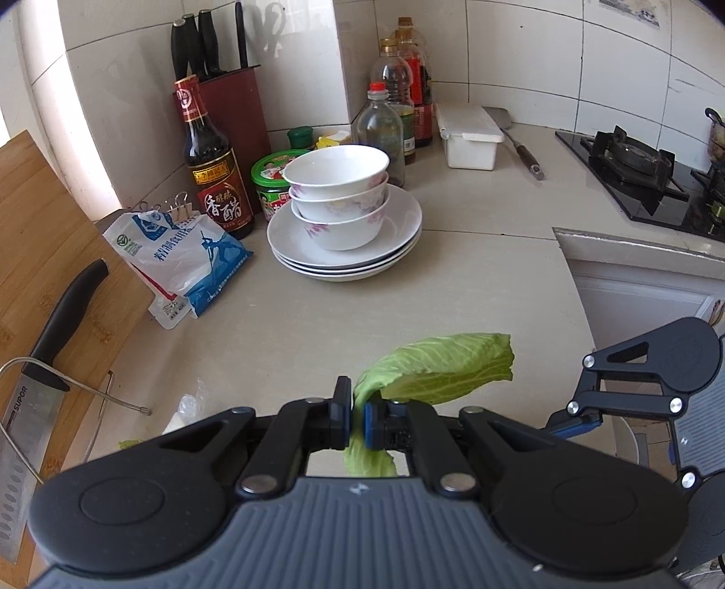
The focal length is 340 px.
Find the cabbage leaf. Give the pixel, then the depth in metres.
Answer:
(435, 369), 0.130 metres

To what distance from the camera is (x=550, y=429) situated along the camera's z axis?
155mm

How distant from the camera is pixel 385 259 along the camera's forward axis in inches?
13.16

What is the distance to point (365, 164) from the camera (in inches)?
13.87

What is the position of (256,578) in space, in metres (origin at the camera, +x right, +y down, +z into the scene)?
(-0.015, 0.040, 0.036)

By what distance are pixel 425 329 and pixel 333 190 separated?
0.157m

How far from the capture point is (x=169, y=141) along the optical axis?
41.1 centimetres

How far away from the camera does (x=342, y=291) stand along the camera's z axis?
0.366m

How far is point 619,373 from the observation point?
0.447 ft

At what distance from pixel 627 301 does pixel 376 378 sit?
674mm

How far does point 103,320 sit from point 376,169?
318mm

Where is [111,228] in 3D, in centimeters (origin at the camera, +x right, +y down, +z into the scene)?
(-27.4, -8.5, 29.5)

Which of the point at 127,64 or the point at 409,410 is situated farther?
the point at 127,64

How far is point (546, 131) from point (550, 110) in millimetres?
76

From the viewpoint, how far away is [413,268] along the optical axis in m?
0.379

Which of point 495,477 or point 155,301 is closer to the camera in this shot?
point 495,477

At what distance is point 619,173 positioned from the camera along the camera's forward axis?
1.661 ft

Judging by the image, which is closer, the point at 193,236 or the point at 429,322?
the point at 429,322
